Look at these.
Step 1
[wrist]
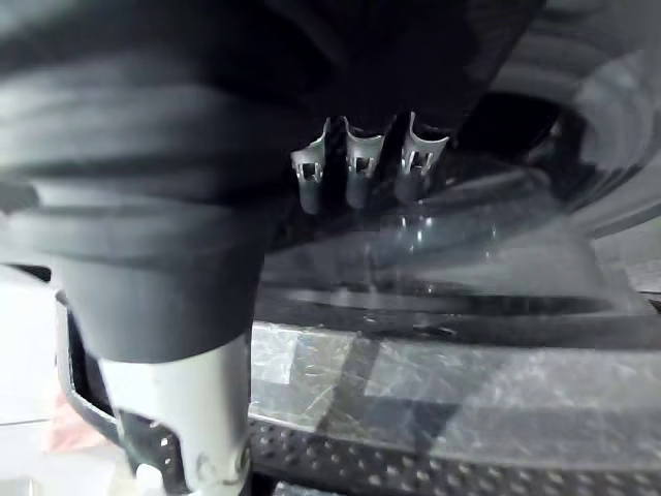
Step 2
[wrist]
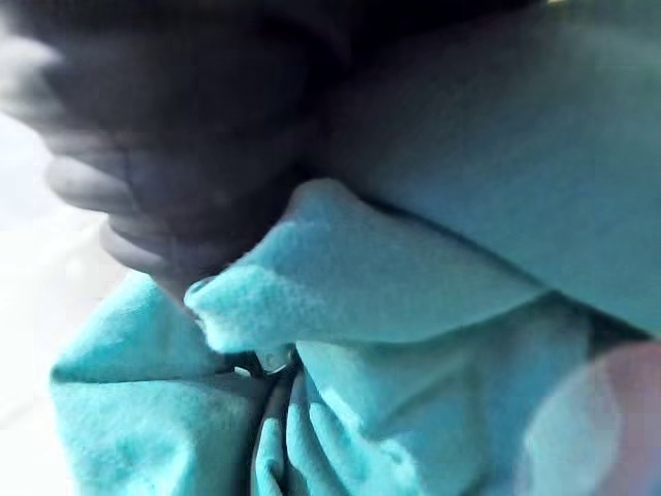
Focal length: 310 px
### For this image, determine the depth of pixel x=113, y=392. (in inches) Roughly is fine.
3 inches

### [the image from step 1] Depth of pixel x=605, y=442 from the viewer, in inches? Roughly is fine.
6 inches

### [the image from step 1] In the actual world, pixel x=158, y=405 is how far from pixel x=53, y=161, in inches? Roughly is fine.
2 inches

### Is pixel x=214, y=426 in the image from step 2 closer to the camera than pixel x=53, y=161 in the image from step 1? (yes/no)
no

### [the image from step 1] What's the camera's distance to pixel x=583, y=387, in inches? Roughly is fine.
6 inches

